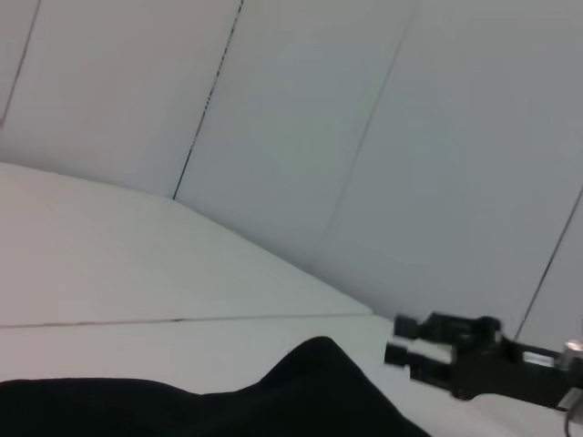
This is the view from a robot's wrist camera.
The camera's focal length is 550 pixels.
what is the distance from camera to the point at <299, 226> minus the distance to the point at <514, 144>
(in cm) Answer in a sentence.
The front-to-back separation from the point at <514, 144> back to the point at <299, 226> is 18.9 cm.

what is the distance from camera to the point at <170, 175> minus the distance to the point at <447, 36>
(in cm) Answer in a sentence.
The front-to-back separation from the point at <447, 36> back to the point at <170, 175> is 25.9 cm.

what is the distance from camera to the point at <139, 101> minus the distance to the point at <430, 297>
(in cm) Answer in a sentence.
The front-to-back separation from the point at <430, 297> back to the point at <139, 101> is 17.5 cm.

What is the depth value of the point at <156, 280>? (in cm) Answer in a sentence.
The camera sees the point at <156, 280> at a depth of 65.5 cm.

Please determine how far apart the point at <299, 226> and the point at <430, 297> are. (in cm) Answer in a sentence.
Taking depth into account, the point at <299, 226> and the point at <430, 297> are 28.2 cm apart.

